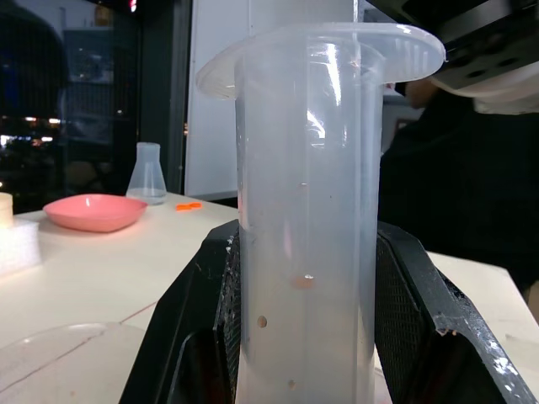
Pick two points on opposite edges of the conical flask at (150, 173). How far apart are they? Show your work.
True size ≈ 6.7 cm
Endpoints: (133, 170), (163, 176)
Size in pixels = √((163 − 133)² + (176 − 170)²) = 31 px
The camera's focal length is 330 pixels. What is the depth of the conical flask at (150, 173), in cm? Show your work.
Distance = focal length × true size ÷ size in pixels = 330 × 6.7 ÷ 31 = 71.3 cm
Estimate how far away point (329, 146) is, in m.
0.073
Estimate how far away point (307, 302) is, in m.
0.076
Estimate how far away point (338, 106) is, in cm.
7.2
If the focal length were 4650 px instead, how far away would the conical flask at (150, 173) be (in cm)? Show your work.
Distance = focal length × true size ÷ size in pixels = 4650 × 6.7 ÷ 31 = 1005.0 cm
